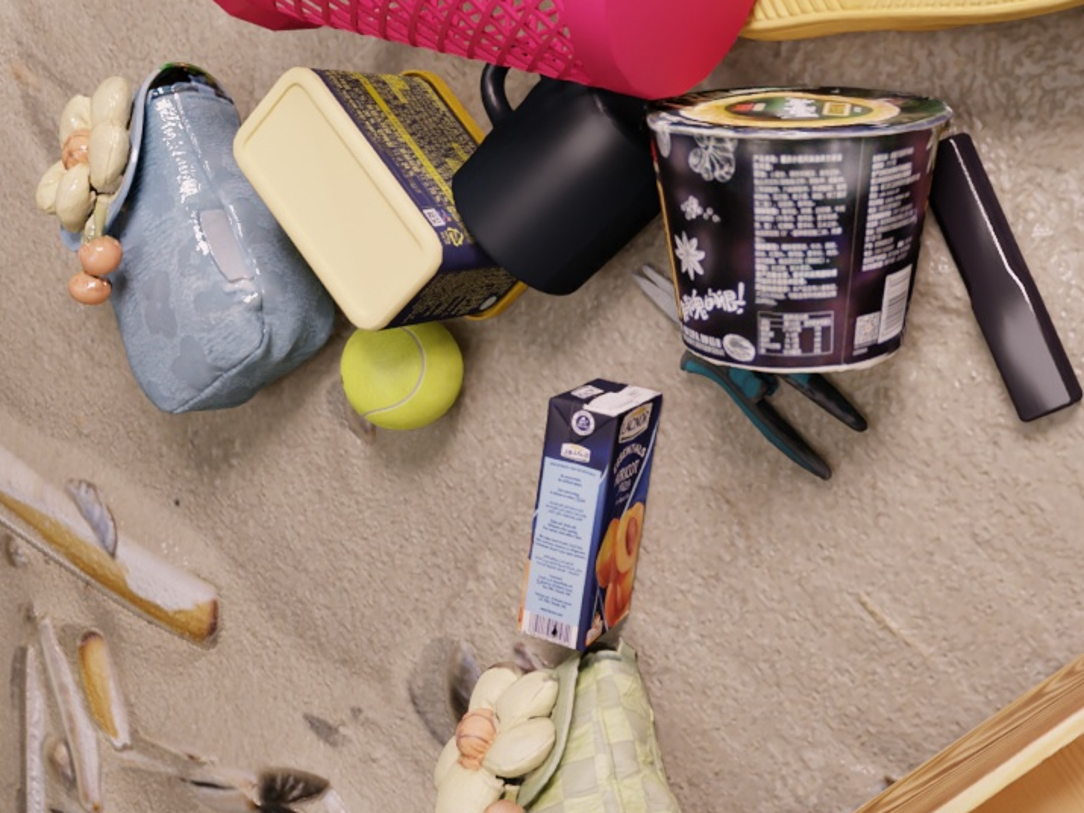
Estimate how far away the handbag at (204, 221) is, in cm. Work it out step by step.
Edge pixels: (142, 80), (288, 372)
Actual size ≈ 18.4 cm
Size in pixels = √((288 - 142)² + (372 - 80)²) = 326 px
Focal length ≈ 1390 px
Distance = focal length · actual size / size in pixels = 1390 · 18.4 / 326 = 78.5 cm
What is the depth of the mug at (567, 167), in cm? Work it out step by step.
Edge pixels: (554, 78), (554, 295)
Actual size ≈ 10.8 cm
Size in pixels = 295 - 78 = 217 px
Distance = focal length · actual size / size in pixels = 1390 · 10.8 / 217 = 69.2 cm
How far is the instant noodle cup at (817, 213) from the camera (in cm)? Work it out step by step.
Edge pixels: (647, 116), (951, 116)
Actual size ≈ 13.7 cm
Size in pixels = 951 - 647 = 304 px
Distance = focal length · actual size / size in pixels = 1390 · 13.7 / 304 = 62.6 cm
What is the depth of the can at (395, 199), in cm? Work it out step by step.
Edge pixels: (239, 129), (524, 288)
Actual size ≈ 16.9 cm
Size in pixels = √((524 - 239)² + (288 - 129)²) = 326 px
Distance = focal length · actual size / size in pixels = 1390 · 16.9 / 326 = 72.1 cm
